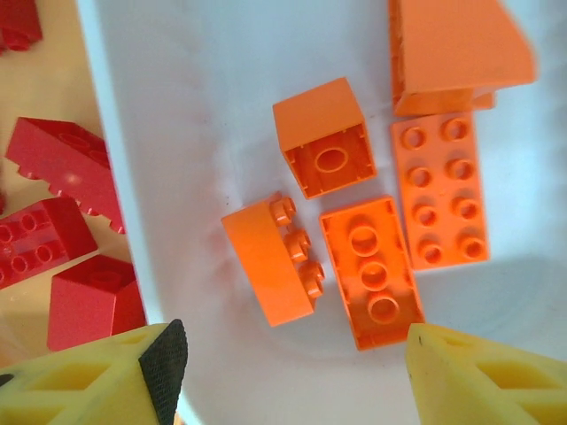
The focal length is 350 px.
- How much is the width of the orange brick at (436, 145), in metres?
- Around 0.030 m, I'd say.
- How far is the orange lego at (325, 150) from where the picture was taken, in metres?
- Approximately 0.128 m.
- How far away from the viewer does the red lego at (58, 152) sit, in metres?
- That's 0.140 m.
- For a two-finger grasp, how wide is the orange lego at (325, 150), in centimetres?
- 3.0 cm, roughly.
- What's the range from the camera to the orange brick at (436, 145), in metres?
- It's 0.134 m away.
